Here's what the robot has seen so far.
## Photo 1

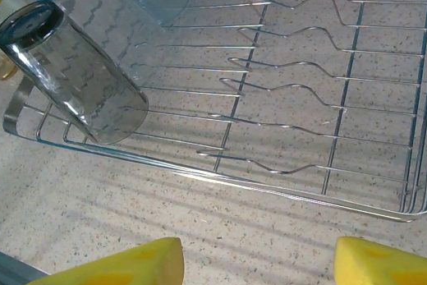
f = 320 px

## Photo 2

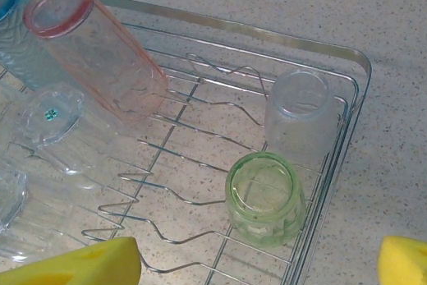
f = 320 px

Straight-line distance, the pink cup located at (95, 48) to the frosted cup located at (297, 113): 7.6in.
